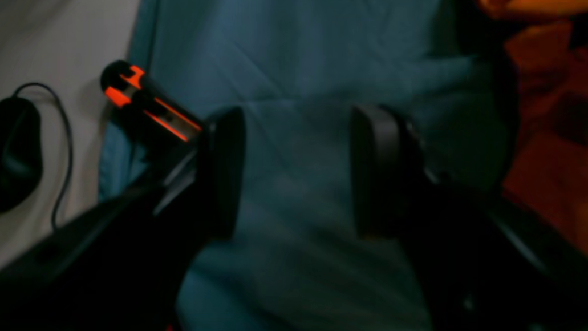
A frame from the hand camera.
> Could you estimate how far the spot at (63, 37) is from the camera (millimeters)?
353 mm
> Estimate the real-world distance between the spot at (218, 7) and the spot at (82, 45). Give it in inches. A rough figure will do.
6 in
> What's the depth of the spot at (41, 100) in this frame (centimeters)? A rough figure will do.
33 cm
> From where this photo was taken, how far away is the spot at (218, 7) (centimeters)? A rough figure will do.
33 cm
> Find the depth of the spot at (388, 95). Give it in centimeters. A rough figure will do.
27 cm
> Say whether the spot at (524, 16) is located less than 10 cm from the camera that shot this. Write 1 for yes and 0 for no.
0
